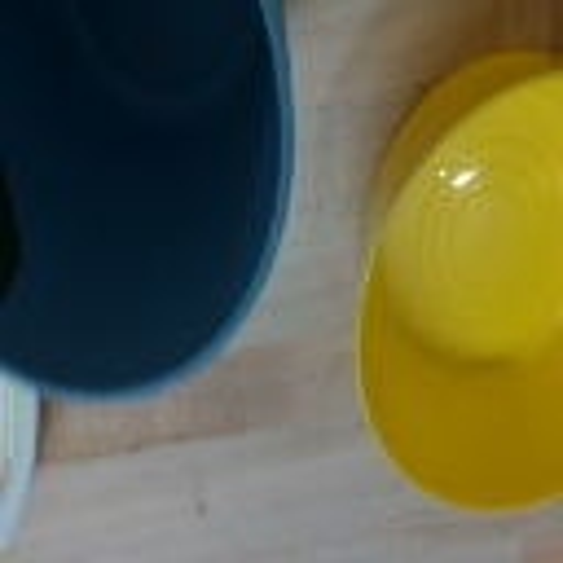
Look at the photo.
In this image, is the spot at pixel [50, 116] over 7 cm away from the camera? yes
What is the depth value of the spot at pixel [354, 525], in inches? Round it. Roughly 10 in from the viewpoint.
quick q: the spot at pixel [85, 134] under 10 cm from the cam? no
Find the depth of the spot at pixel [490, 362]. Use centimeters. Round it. The spot at pixel [490, 362] sits about 23 cm away.
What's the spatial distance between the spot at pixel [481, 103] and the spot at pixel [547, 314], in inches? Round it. Roughly 4 in in a straight line.
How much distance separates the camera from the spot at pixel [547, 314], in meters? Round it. Maybe 0.22 m.
